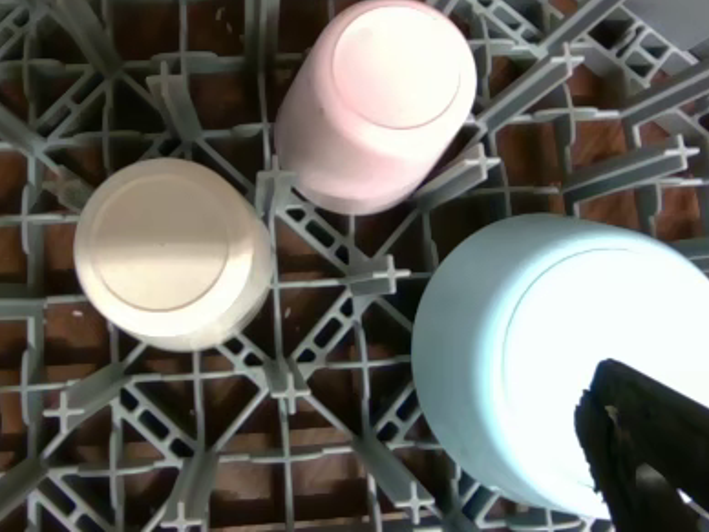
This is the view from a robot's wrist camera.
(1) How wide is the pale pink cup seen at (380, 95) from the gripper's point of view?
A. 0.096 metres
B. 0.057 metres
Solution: B
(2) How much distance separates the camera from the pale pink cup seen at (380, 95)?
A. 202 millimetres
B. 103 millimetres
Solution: A
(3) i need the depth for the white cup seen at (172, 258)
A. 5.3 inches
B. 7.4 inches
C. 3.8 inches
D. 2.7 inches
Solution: B
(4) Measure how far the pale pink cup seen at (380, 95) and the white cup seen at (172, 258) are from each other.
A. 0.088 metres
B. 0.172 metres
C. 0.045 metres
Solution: A
